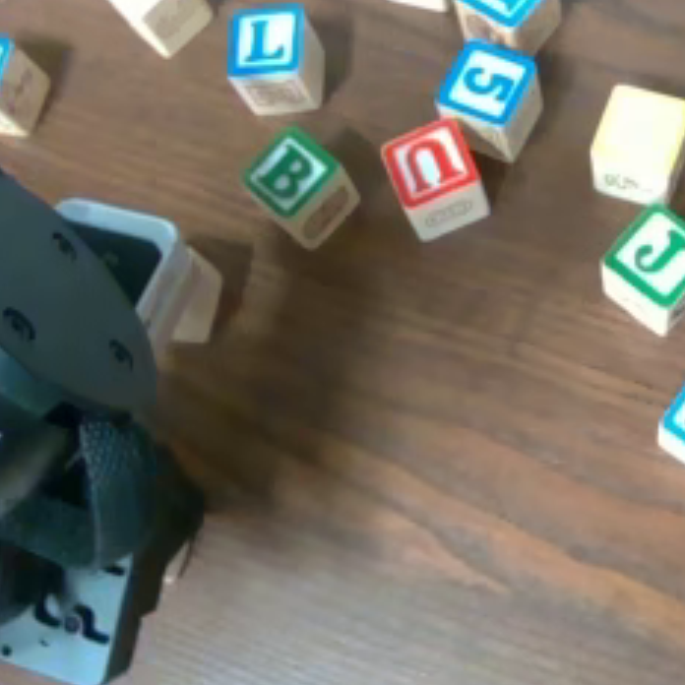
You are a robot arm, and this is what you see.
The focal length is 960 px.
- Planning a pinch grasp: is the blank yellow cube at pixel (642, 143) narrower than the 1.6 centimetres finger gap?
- nope
